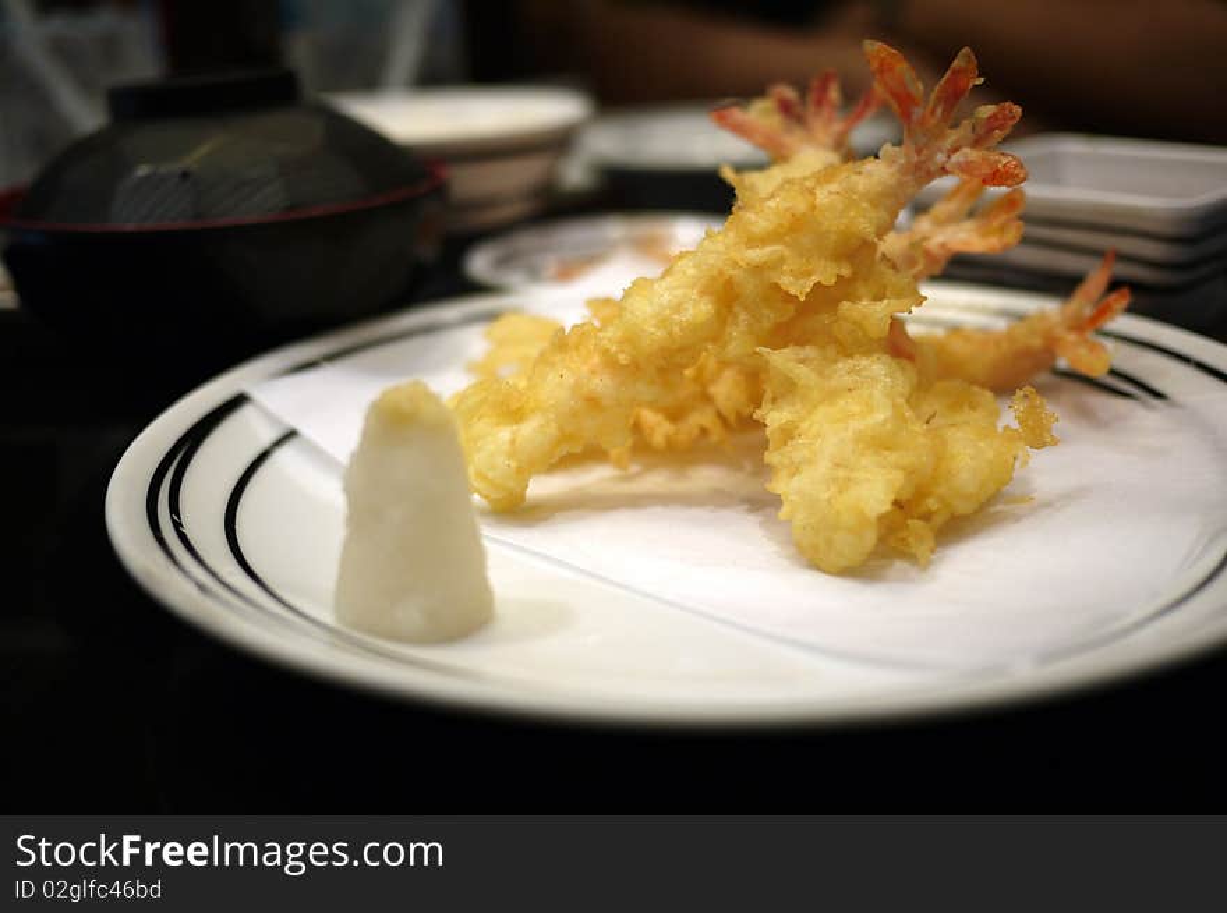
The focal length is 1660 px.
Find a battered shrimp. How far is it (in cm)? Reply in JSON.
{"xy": [738, 289], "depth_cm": 35.2}
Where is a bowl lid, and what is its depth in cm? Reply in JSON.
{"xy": [218, 158], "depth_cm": 42.4}
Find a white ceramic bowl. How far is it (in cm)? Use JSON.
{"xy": [480, 142], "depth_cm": 58.0}
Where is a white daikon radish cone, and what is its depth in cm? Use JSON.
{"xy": [412, 526], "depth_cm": 30.4}
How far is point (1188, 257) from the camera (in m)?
0.448
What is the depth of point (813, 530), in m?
0.326
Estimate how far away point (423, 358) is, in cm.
44.0
